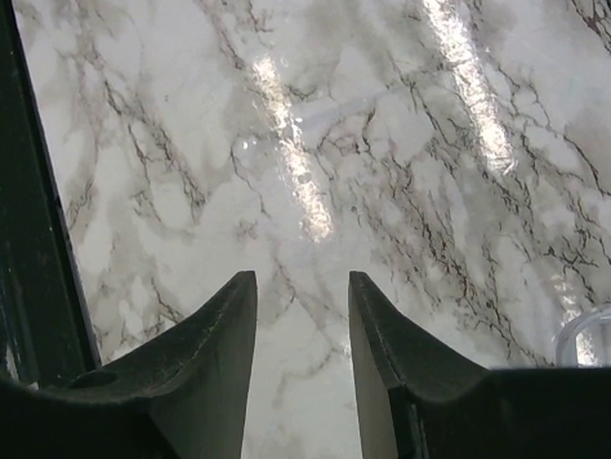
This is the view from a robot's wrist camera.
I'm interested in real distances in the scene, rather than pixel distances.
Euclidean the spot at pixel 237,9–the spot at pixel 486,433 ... 0.349 metres
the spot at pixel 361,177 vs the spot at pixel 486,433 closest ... The spot at pixel 486,433
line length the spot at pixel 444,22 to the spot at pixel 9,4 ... 0.352 metres
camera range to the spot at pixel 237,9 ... 0.339 metres
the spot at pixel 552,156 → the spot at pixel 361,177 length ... 0.108 metres
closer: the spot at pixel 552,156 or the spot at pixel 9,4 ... The spot at pixel 552,156
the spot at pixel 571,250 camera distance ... 0.267 metres
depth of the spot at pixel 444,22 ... 0.291 metres
